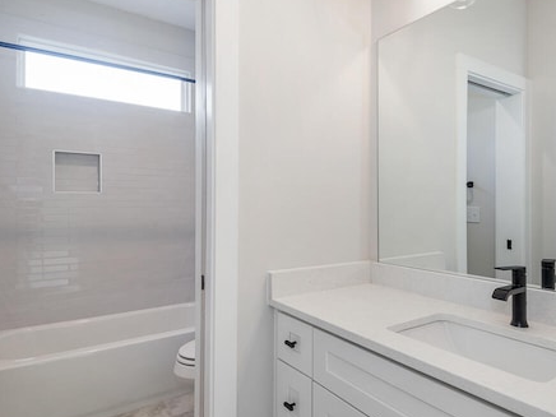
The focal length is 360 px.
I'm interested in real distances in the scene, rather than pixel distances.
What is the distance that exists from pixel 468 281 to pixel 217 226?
95 cm

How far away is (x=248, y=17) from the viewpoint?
1.39 metres

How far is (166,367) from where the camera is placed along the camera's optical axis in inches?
92.7

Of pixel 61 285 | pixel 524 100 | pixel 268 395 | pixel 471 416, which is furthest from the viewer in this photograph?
pixel 61 285

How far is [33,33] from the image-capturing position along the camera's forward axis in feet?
8.19

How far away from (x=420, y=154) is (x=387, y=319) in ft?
2.53

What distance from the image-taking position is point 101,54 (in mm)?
2753

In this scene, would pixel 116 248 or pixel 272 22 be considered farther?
pixel 116 248

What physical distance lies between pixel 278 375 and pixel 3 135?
90.8 inches

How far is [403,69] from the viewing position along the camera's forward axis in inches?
62.1

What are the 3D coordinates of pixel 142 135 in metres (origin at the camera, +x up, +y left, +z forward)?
(0.56, 1.05, 2.89)

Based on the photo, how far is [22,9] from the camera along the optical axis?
8.11ft

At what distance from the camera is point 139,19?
2871 millimetres

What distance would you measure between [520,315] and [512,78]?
2.62ft

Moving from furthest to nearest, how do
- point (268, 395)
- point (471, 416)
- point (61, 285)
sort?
point (61, 285) → point (268, 395) → point (471, 416)

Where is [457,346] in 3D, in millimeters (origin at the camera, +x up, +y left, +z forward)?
(-464, -605, 1164)

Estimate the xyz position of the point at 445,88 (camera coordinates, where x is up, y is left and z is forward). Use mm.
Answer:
(496, -696, 1451)

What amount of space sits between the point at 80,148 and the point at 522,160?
8.79 ft

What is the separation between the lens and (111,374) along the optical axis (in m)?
2.17

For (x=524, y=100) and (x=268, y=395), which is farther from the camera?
(x=268, y=395)

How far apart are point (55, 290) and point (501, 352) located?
8.78ft

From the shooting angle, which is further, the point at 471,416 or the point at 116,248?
the point at 116,248

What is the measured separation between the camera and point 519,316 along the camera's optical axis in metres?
1.03
